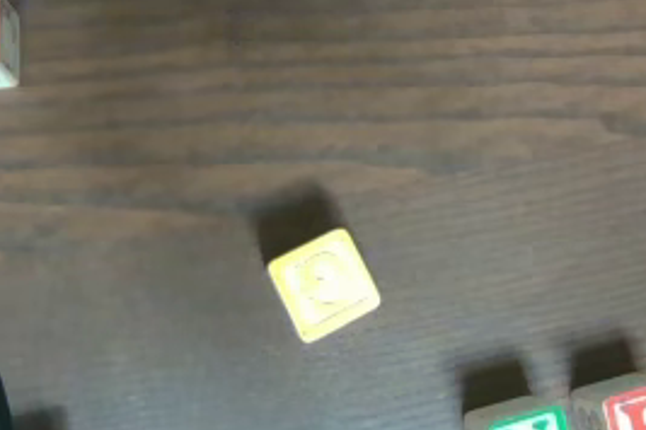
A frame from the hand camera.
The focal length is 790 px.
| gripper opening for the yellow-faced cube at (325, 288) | 30 mm. |
